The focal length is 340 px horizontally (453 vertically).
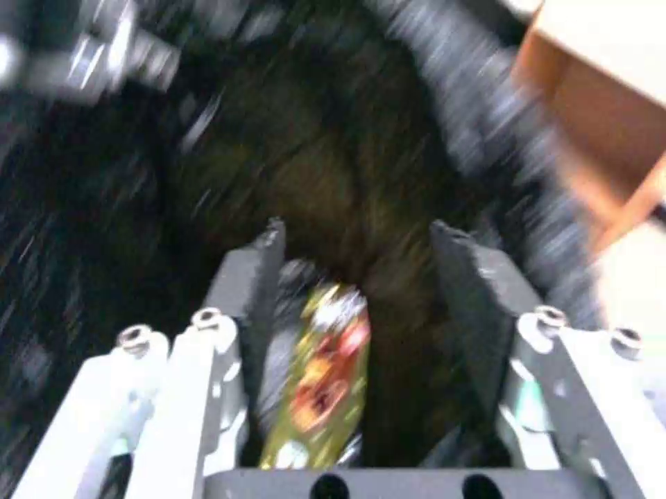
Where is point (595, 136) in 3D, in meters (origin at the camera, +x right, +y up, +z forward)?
(0.745, 0.245, 0.953)

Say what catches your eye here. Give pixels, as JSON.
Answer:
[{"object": "yellow-brown snack wrapper", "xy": [319, 378]}]

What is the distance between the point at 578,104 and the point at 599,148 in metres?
0.12

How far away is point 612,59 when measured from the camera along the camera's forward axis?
2.470 ft

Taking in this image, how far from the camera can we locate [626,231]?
0.93m

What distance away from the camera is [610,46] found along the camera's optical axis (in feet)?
2.47

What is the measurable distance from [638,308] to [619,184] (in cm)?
26.1

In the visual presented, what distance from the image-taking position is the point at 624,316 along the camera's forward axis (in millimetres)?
733

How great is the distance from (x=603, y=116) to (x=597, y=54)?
0.22m

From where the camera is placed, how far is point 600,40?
30.15 inches

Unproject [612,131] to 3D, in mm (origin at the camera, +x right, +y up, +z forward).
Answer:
(762, 245, 914)

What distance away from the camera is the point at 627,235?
930 millimetres

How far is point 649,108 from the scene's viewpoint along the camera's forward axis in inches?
32.74

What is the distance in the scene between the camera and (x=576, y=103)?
98.7 centimetres

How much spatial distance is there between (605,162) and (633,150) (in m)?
0.06
